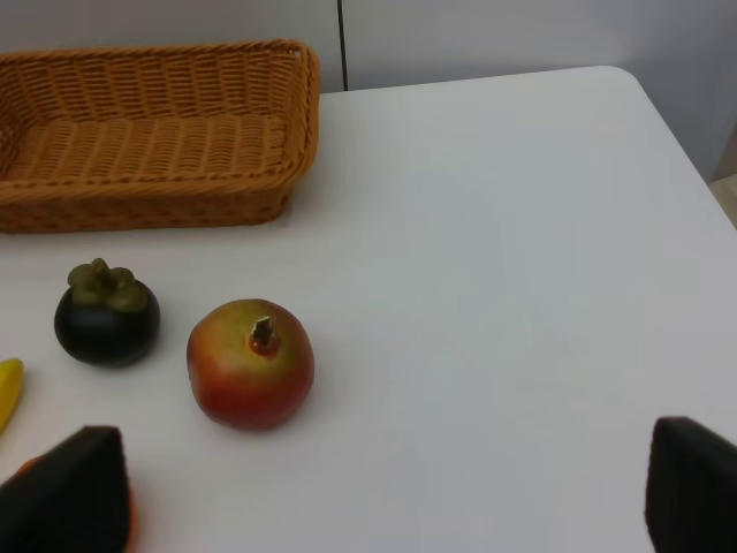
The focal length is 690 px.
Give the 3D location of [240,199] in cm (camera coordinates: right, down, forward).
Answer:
(-9.2, -6.0, 50.9)

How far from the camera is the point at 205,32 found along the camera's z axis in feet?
2.159

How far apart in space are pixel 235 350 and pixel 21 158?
0.372 metres

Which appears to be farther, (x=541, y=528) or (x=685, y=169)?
(x=685, y=169)

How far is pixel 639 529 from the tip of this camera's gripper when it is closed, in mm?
302

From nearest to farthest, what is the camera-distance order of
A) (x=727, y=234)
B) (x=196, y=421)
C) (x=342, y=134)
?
(x=196, y=421) < (x=727, y=234) < (x=342, y=134)

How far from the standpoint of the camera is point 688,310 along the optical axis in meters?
0.463

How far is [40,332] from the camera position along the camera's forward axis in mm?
483

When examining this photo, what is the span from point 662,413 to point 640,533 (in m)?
0.078

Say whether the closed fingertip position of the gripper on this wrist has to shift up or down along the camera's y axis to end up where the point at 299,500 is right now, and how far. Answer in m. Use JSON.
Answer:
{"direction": "down", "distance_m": 0.092}

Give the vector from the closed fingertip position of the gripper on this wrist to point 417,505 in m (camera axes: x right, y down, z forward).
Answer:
(0.024, 0.093, 0.264)

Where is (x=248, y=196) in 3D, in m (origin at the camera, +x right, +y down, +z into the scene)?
(-0.086, -0.061, 0.504)

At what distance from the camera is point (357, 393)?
1.426 ft

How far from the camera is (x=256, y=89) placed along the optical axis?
64.6 centimetres

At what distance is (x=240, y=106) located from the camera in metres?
0.656

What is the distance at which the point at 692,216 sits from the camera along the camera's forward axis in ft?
1.715

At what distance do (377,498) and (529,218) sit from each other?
0.251 metres

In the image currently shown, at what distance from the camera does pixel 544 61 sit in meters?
0.678

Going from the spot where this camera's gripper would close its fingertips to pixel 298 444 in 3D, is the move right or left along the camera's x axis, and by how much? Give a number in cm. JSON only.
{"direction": "left", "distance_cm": 4.5}

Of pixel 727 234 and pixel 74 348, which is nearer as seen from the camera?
pixel 74 348

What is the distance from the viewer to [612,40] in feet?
2.173

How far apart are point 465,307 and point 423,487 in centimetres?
13.5

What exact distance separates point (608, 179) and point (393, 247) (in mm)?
185

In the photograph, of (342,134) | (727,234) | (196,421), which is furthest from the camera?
(342,134)

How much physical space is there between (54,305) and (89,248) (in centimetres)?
5.7

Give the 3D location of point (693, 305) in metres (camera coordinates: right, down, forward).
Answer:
(0.218, 0.017, 0.466)

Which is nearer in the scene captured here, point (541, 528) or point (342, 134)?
point (541, 528)
